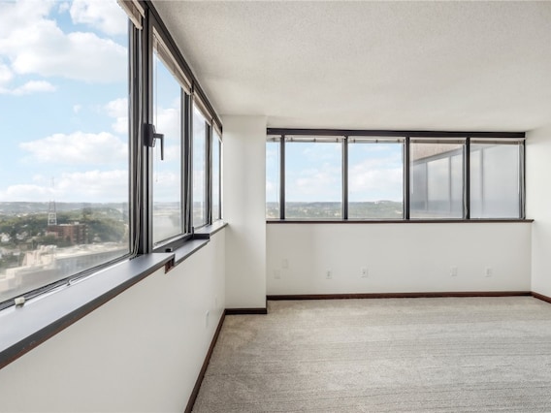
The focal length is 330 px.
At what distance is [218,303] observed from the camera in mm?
3284

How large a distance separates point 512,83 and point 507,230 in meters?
2.49

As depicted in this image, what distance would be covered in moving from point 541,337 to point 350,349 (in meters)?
1.85

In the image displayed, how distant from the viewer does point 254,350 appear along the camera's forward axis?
2.82 m

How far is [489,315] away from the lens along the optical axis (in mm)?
3613

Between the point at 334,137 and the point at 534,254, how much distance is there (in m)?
3.14

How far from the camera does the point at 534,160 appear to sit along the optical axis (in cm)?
429

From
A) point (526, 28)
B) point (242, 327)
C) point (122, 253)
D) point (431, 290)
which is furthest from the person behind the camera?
point (431, 290)

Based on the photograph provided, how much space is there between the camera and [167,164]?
1.97 meters

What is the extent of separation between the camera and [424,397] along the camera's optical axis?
2121mm

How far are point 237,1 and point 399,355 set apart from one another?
275 cm

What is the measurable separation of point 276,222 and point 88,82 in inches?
131

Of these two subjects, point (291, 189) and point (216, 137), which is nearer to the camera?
point (216, 137)

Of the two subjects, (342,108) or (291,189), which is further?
(291,189)

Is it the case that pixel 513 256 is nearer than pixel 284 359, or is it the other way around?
pixel 284 359

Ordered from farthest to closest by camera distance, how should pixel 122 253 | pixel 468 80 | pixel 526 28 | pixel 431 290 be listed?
pixel 431 290, pixel 468 80, pixel 526 28, pixel 122 253

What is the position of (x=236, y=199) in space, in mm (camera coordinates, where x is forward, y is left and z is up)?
(3782, 443, 83)

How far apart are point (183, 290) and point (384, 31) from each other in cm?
186

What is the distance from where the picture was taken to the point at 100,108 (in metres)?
1.19

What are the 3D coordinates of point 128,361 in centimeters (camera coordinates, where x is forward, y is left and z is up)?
(116, 50, -53)

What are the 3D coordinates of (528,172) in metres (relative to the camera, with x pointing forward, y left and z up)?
(4.42, -3.47, 0.47)

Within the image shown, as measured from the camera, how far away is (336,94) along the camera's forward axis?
9.75 ft

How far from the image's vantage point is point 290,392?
2.21 m
